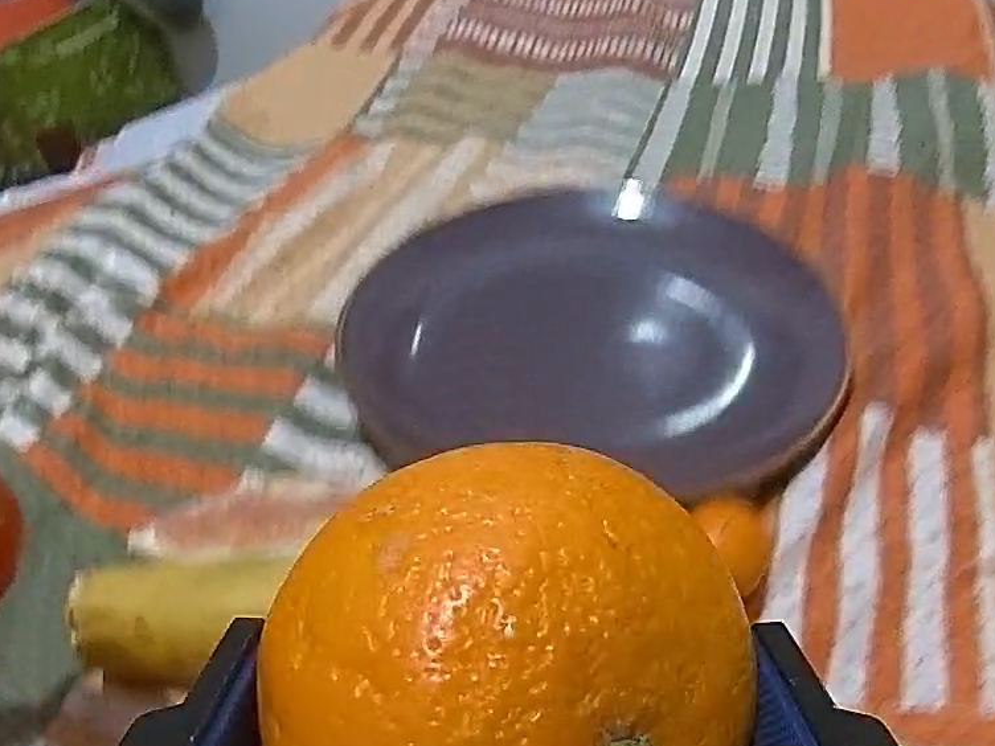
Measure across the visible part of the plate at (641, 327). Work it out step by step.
Actual size ≈ 19.3 cm
Opposite edges: (349, 303), (847, 365)
Size in the image = √((847 - 349)² + (365 - 303)²) = 502 px
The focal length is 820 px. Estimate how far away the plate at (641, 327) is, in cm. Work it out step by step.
Distance = focal length × actual size / size in the image = 820 × 19.3 / 502 = 31.5 cm
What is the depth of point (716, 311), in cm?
31.4
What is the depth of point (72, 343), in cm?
35.1
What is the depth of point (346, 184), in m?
0.446
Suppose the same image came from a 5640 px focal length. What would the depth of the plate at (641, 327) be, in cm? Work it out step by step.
Distance = focal length × actual size / size in the image = 5640 × 19.3 / 502 = 216.8 cm
